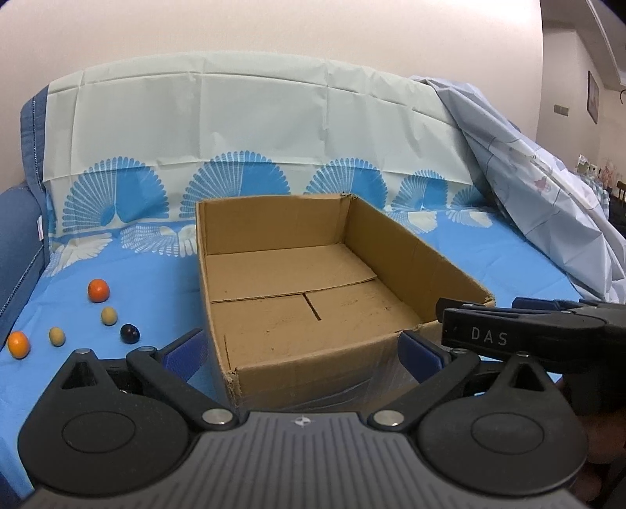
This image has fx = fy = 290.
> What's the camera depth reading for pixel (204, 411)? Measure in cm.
6.2 cm.
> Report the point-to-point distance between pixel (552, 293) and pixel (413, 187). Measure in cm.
53.6 cm.
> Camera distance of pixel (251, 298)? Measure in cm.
41.1 cm.
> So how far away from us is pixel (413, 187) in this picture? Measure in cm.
86.6 cm.
